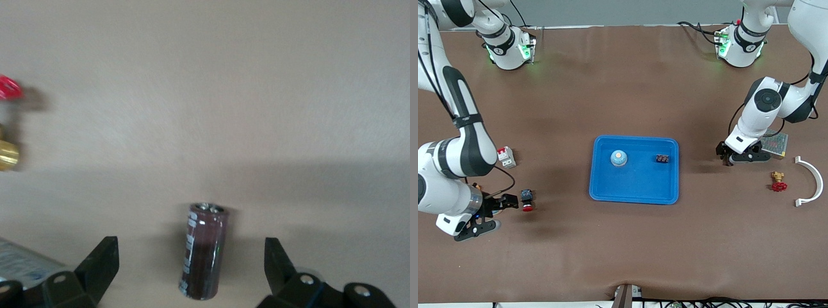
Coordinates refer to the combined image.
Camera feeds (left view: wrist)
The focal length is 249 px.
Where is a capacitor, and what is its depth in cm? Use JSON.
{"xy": [205, 252], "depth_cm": 17.1}
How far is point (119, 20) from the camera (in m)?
0.200
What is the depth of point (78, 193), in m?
0.208
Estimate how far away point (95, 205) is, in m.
0.206
